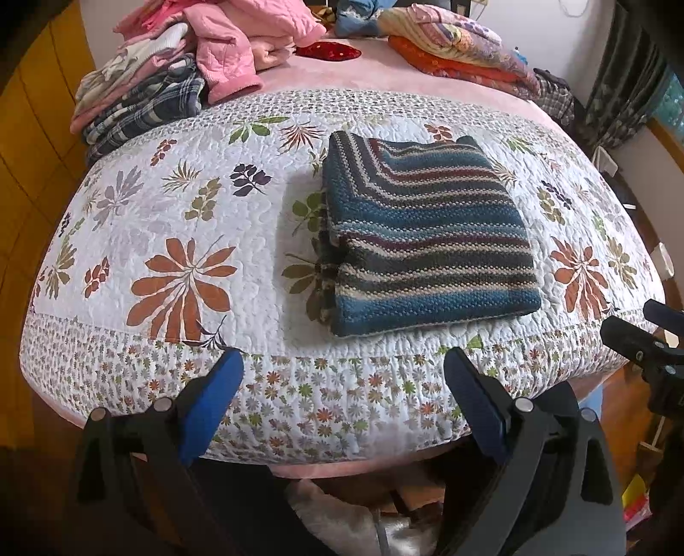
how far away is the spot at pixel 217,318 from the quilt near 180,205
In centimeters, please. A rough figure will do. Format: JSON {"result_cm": 22}
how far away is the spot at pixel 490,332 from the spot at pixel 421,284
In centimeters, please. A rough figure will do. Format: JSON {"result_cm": 11}
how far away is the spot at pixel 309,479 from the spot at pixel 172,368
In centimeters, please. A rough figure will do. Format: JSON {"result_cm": 31}
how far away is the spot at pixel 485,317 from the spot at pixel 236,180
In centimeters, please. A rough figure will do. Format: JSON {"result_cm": 39}
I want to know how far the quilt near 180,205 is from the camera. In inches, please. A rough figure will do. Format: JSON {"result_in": 14}
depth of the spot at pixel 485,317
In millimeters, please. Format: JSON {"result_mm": 240}
